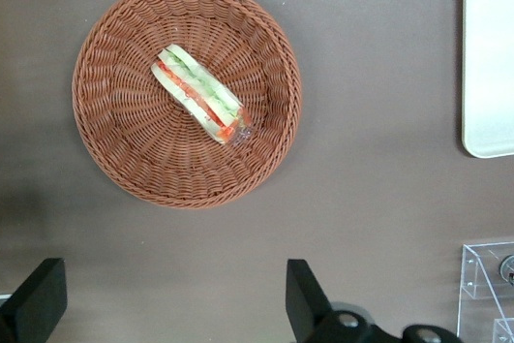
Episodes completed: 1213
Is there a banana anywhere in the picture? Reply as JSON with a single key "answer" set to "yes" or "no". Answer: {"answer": "no"}
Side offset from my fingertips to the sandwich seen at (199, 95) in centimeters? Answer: 0.6 to the right
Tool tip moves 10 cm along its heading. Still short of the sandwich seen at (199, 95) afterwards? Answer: yes
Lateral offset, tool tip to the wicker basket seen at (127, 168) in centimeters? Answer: 9.7 to the left
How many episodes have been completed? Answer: 1213 episodes have been completed.
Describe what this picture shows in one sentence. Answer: Seen from above, a round brown woven basket with a wrapped sandwich in it sits on a grey surface, with part of a white tray, a clear plastic object and black gripper parts at the edges.
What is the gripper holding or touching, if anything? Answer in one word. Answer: Nothing
